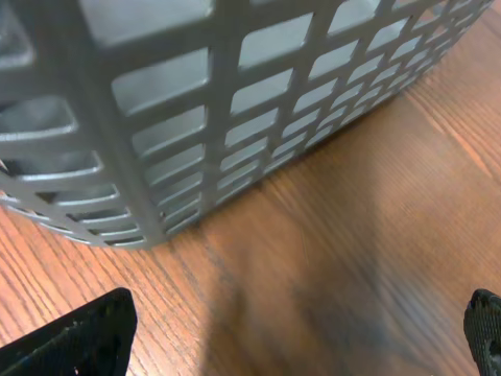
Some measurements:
Determine the left-right offset of the grey basket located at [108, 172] from the fingertips. Roughly is fine. Reply in plain English. Estimate: 0.06 metres to the left.
Where is the grey basket vertically relative to where my hand is pointing, in the wrist camera image? Roughly is fine. Reply in plain English. Jog 0.03 metres up.
Distance of the grey basket from the lens? Roughly is fine. Reply in plain English. That's 0.10 metres.
